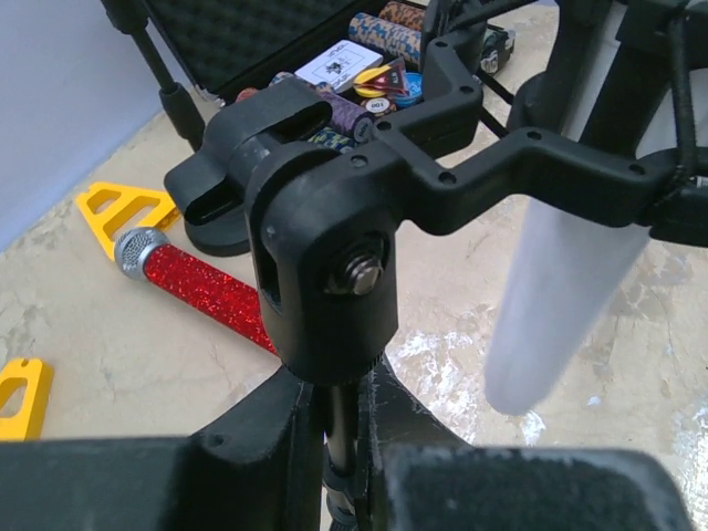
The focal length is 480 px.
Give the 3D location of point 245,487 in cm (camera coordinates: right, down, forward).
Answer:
(-1.1, 2.2, 4.8)

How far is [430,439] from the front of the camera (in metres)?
0.075

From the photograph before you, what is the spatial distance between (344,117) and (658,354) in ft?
1.161

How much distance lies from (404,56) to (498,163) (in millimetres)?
518

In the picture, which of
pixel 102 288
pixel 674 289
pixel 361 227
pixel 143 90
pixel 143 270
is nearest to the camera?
pixel 361 227

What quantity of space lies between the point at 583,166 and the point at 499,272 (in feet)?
1.004

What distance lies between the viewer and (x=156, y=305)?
0.444m

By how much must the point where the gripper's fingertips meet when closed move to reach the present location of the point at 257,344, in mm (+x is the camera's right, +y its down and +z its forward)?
(-78, 41, 252)

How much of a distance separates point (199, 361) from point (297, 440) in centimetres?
34.4

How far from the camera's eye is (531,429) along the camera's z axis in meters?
0.320

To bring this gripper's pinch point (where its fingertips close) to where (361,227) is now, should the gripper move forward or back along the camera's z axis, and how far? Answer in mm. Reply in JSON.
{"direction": "back", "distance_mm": 68}

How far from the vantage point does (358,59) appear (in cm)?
58.4

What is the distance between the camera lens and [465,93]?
12.1 centimetres

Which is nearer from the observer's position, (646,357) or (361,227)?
(361,227)

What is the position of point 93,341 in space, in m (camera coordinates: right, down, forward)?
(-0.235, 0.068, 0.433)

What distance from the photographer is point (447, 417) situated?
33.6 centimetres

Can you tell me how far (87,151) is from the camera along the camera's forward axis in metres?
0.605

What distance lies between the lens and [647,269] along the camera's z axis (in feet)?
1.234

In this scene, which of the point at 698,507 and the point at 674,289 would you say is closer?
the point at 698,507

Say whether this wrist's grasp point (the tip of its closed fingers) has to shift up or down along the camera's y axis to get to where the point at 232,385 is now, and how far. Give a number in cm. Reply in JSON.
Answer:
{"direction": "down", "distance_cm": 7.0}

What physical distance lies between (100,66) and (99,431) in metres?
0.447

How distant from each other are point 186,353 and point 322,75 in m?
0.362

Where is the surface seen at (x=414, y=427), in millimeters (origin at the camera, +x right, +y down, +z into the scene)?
(10, 28, 80)

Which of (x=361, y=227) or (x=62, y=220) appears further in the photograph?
(x=62, y=220)

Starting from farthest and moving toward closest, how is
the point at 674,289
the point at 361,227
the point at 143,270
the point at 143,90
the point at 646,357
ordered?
the point at 143,90
the point at 143,270
the point at 674,289
the point at 646,357
the point at 361,227

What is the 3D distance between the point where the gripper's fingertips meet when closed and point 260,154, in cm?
7.5

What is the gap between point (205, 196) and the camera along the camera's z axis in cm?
9.6
